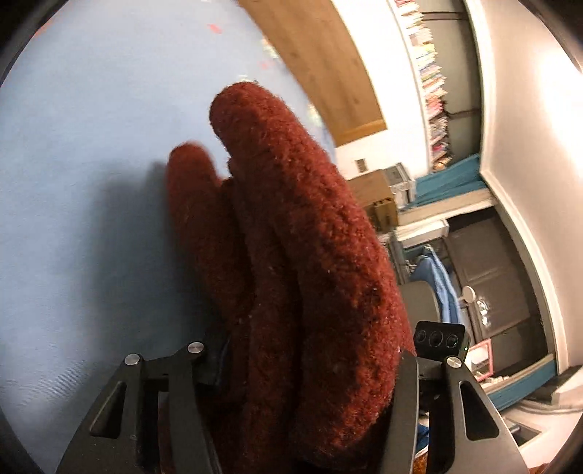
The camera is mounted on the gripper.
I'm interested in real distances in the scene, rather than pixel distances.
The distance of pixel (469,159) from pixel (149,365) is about 280 cm.
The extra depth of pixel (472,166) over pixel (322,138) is 43 cm.
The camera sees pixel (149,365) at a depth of 7 cm.
